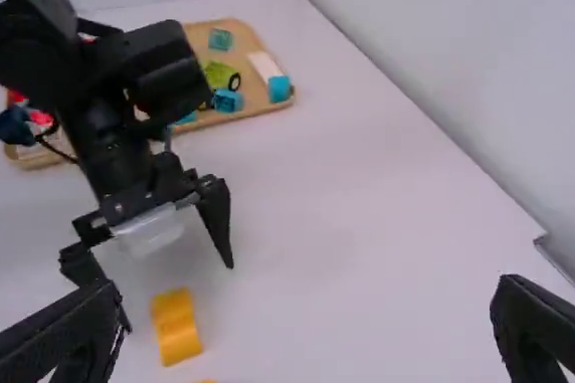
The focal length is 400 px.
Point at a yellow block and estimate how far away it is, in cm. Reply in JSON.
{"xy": [174, 315], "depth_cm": 33.4}
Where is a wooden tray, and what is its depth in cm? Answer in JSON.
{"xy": [35, 157], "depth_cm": 46.5}
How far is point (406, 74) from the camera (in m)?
0.649
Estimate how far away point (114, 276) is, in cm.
37.7
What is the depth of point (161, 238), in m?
0.266
